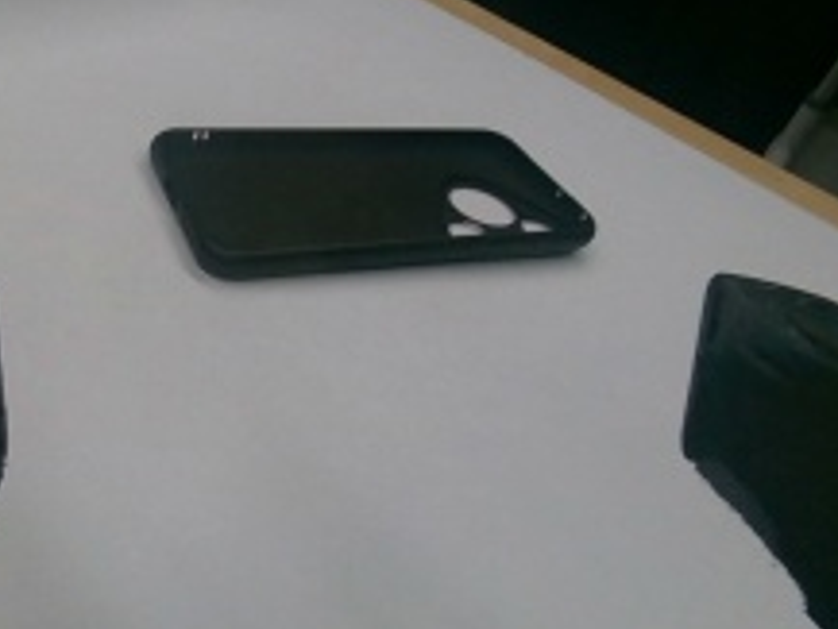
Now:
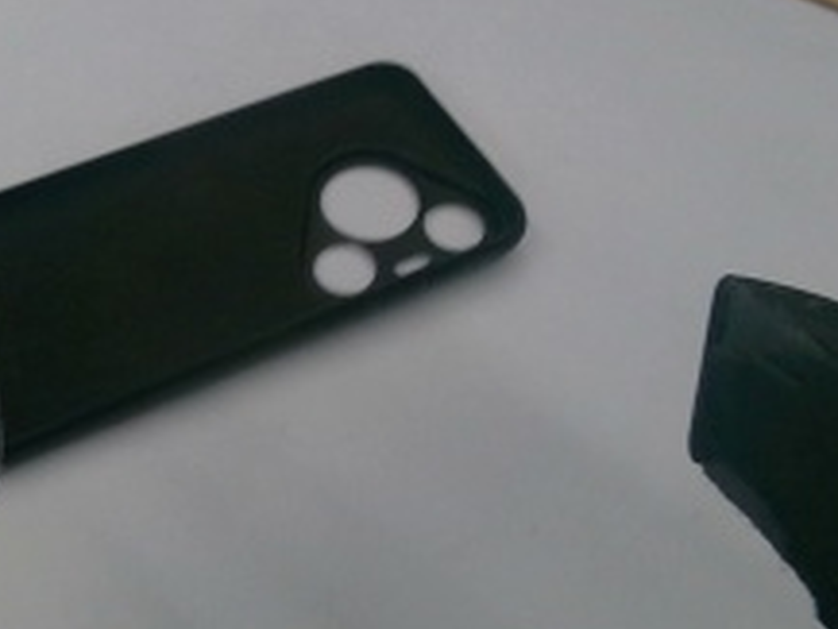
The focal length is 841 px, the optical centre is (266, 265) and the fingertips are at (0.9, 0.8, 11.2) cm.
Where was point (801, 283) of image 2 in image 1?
[788, 284]
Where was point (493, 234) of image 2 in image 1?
[569, 232]
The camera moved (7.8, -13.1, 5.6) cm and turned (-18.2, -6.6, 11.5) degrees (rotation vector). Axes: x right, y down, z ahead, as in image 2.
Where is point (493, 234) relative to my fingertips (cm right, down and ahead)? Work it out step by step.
Same point in image 1: (569, 232)
Lens distortion: small
Without the rotation = (569, 232) rotated by (18.2, 6.6, -11.5) degrees = (670, -138)
Disparity in y = -138 - 234 = -372 px
Pixels from centre = -138 - 265 = -403 px
Depth = (focal length · move down - pixels from centre · move ahead) / disparity = (841 · (-13.1) - (-403) · 5.6) / (-372) = (-11017.1 - (-2256.8)) / (-372) = -8760.3 / (-372) = 23.5 cm
Right of the camera = (x - centre x) · depth / focal length = (493 - 266) · 23.5 / 841 = 6.3 cm
Down from the camera = (y - centre y) · depth / focal length = (234 - 265) · 23.5 / 841 = -0.9 cm
From the fingertips = (right, down, depth) - fingertips = (6.3, -0.9, 23.5) - (0.9, 0.8, 11.2) = (5.4, -1.7, 12.3) cm
Would closing now pinch that exact spot? no
